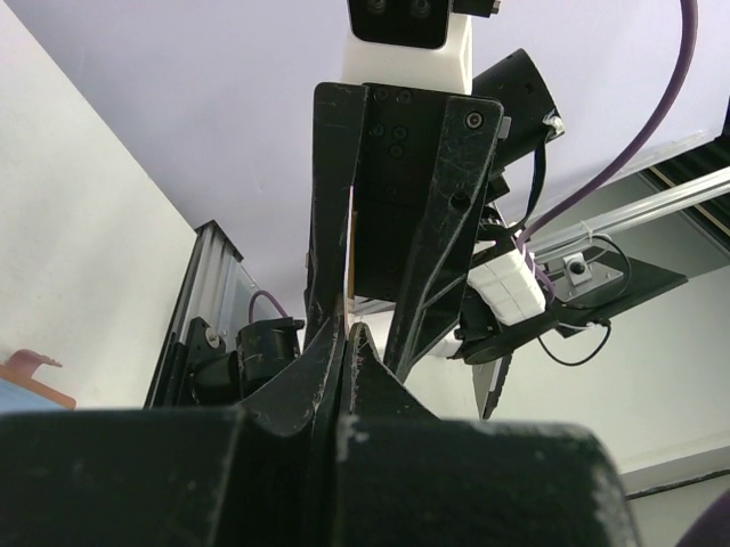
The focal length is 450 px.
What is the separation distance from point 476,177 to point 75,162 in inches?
19.46

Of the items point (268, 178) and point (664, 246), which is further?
point (664, 246)

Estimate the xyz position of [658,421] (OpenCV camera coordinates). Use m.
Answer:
(1.346, 0.648, 2.015)

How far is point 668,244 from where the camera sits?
8.832 feet

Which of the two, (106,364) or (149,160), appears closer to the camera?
(106,364)

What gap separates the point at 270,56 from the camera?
592 millimetres

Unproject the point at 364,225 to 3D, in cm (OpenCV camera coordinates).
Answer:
(0.1, -2.5, 21.1)

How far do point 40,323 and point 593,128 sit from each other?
832mm

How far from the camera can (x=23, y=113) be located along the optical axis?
0.450 metres

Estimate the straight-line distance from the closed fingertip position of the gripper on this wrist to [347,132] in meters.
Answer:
0.083

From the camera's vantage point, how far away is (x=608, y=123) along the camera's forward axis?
2.506 ft

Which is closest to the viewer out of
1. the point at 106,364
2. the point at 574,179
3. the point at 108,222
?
the point at 106,364

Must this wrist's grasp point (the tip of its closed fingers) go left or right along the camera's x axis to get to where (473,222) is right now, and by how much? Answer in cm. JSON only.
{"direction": "right", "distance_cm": 5.3}

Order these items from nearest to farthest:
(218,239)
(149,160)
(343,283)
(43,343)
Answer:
(343,283), (43,343), (149,160), (218,239)

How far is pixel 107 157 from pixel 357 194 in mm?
483

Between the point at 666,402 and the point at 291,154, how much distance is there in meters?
2.178

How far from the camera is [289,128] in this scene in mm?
664

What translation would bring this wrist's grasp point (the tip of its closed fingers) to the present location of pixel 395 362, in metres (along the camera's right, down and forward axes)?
(0.016, 0.013, 0.009)

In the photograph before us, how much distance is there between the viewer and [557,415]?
2.165m

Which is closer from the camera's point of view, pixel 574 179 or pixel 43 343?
pixel 43 343

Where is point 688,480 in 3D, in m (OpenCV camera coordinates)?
(1.425, 0.883, 1.939)

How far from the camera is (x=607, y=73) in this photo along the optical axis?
69.9 centimetres

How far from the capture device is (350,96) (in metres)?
0.181

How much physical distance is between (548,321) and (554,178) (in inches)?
16.46

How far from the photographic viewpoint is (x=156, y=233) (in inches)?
23.50

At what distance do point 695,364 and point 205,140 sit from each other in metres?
2.419

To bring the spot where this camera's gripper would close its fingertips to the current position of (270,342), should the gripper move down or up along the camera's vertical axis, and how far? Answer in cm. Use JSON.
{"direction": "down", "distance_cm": 5.4}
